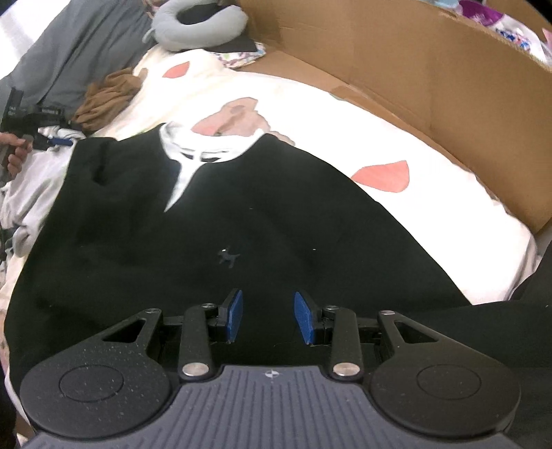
pixel (157, 31) depth estimate (cm):
47.4
closer to camera (pixel (343, 115) vs pixel (317, 328)):
pixel (317, 328)
pixel (87, 198)-pixel (457, 285) closer to camera:
pixel (457, 285)
dist pixel (157, 31) to pixel (410, 268) (cm):
77.7
